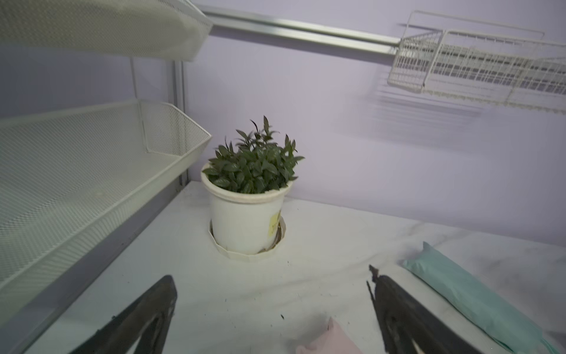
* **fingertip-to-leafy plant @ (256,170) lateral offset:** 3.4 cm left
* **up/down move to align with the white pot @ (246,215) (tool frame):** 11.2 cm down
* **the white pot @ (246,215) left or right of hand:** Left
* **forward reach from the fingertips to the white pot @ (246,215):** 19.5 cm
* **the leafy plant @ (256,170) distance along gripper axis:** 21.9 cm
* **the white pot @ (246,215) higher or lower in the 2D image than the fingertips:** Higher
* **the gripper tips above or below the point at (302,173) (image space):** Below
